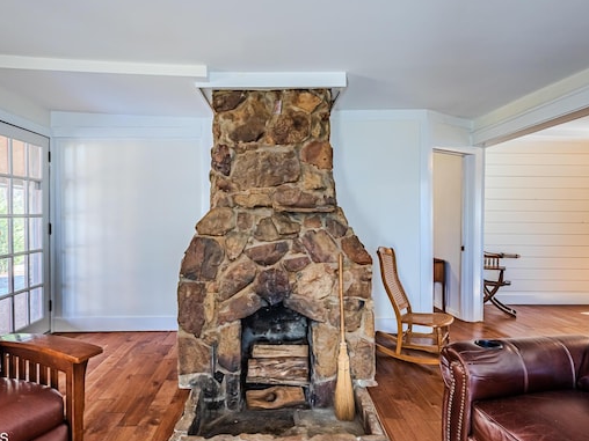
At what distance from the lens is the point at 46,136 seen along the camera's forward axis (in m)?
3.35

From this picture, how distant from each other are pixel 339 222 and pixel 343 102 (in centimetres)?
127

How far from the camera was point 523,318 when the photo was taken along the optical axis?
444cm

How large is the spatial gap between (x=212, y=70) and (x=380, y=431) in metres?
2.50

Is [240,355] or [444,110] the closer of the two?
[240,355]

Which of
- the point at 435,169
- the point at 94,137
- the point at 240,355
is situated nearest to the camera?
the point at 240,355

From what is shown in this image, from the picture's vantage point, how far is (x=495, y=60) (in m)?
2.50

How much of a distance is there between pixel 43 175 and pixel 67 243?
687 mm

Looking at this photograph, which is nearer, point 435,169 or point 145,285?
point 145,285

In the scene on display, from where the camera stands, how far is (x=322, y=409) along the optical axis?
8.32ft

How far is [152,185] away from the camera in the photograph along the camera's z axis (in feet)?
11.7

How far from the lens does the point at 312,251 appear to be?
8.57 feet

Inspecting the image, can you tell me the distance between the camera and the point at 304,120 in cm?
267

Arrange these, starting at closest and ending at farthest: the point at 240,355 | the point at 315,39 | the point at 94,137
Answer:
the point at 315,39 → the point at 240,355 → the point at 94,137

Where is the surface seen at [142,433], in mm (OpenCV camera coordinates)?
(-842, 1175, 2009)

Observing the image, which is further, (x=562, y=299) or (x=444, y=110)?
(x=562, y=299)

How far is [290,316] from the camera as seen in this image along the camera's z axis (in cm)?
288

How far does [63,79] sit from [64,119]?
104 cm

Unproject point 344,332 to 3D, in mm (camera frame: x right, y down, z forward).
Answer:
(347, 782, 2605)

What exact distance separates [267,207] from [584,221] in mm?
4767

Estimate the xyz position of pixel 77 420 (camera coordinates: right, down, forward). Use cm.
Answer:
(-94, 86, 155)

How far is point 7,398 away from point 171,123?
2.70 m

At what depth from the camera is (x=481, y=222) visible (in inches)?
163
